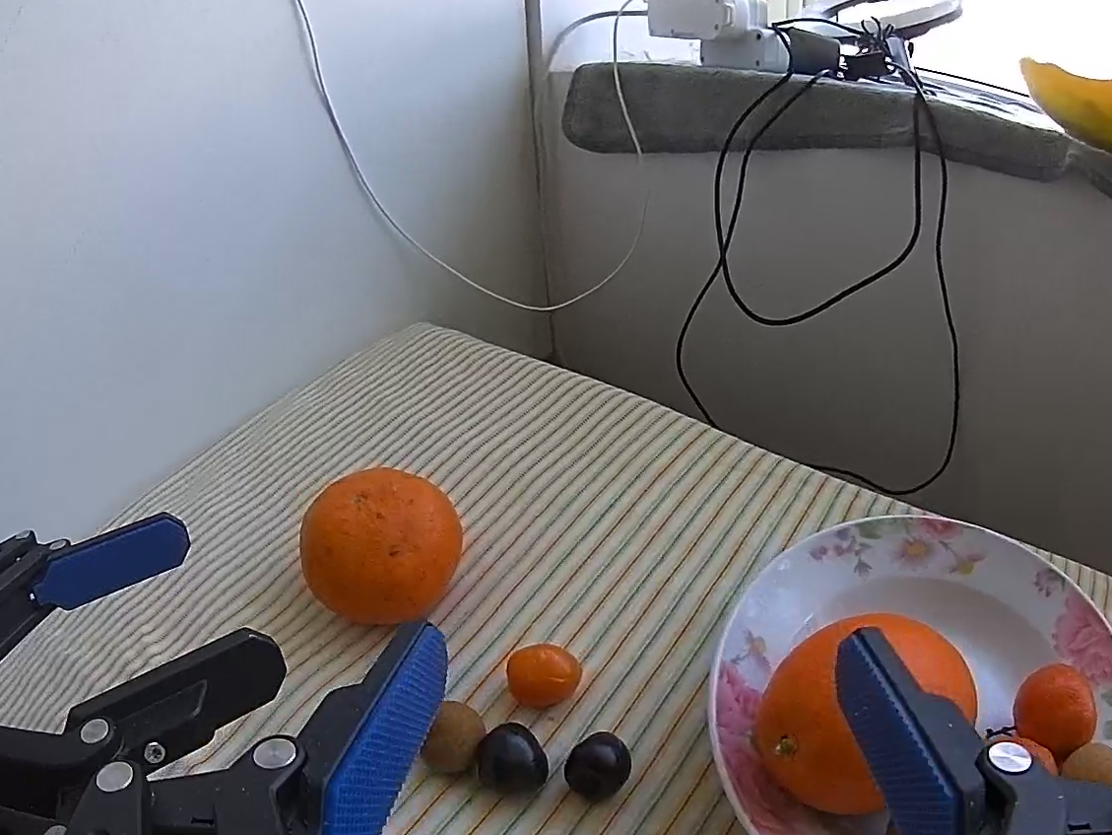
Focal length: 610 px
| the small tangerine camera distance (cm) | 22 |
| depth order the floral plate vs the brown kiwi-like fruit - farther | floral plate |
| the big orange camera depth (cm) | 23 |
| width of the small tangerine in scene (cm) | 3 |
